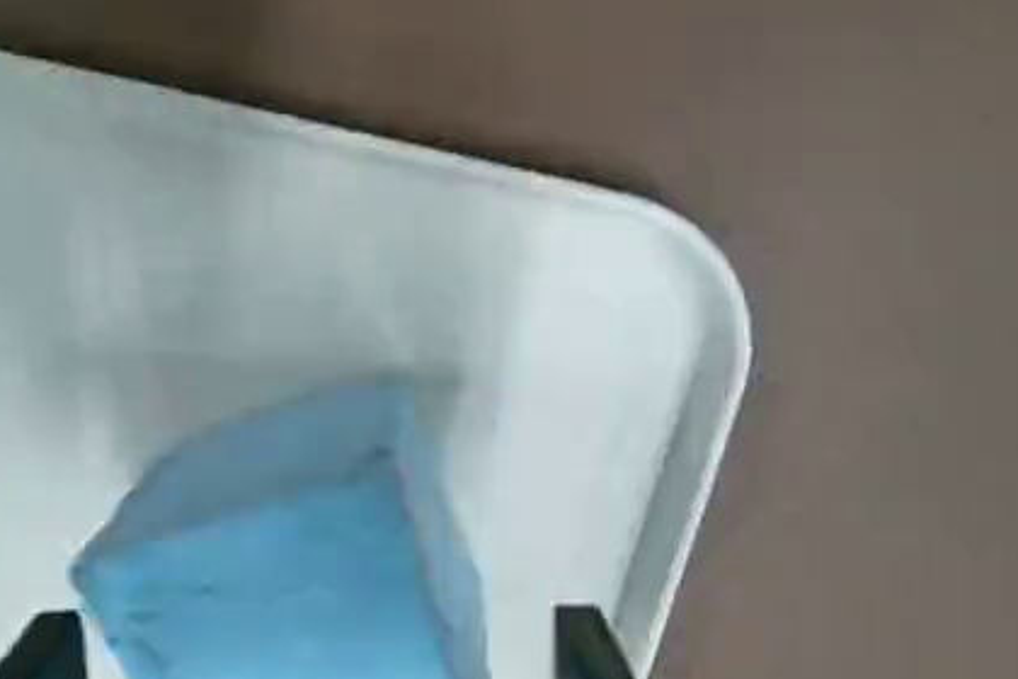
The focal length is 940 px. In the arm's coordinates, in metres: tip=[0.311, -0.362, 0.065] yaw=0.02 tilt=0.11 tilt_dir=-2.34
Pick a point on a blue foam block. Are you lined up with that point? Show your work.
Blue foam block: pixel (289, 602)
Where the gripper would land: (327, 640)
Offset right in the picture ≈ -0.005 m
Offset up in the picture ≈ 0.010 m
Picture right, in the arm's axes = (cos(yaw), sin(yaw)) = (cos(0.02), sin(0.02)) = (1.000, 0.020)
Picture up, in the arm's axes = (-sin(yaw), cos(yaw)) = (-0.020, 1.000)
Move = offset right × picture right + offset up × picture up = -0.005 × (1.000, 0.020) + 0.010 × (-0.020, 1.000) = (-0.005, 0.010) m
Target = tip + move = (0.311, -0.362) + (-0.005, 0.010) = (0.306, -0.352) m
Length of the move = √((-0.005)² + 0.010²) = 0.011 m
Lined up (within 0.02 m)? 0.011 < 0.02, so yes
